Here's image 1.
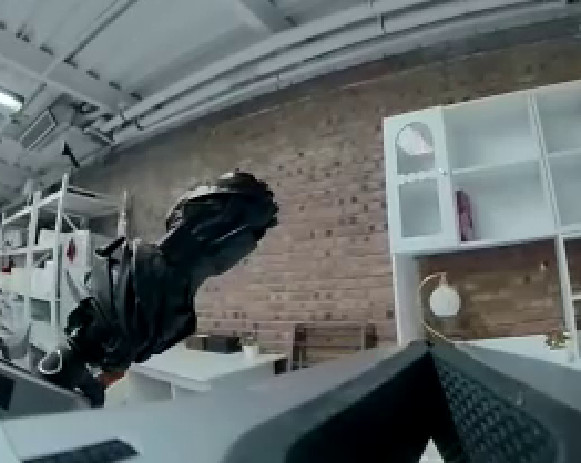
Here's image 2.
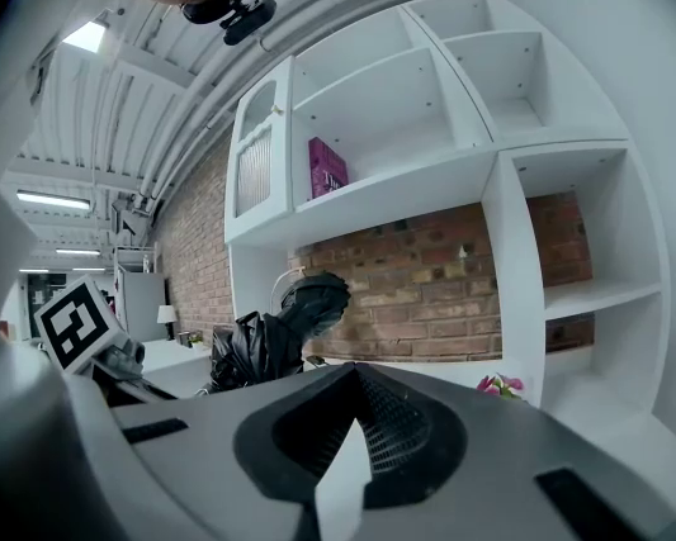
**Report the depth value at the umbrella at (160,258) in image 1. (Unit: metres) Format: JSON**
{"value_m": 0.30}

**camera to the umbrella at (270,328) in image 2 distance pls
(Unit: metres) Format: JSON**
{"value_m": 0.21}

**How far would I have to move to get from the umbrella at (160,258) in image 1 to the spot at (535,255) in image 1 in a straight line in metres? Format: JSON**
{"value_m": 1.57}

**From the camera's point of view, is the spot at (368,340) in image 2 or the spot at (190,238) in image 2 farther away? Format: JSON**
{"value": "spot at (190,238) in image 2"}

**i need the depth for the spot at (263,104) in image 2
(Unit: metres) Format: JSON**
{"value_m": 0.53}

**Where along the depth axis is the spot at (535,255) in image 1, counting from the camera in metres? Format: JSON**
{"value_m": 1.28}

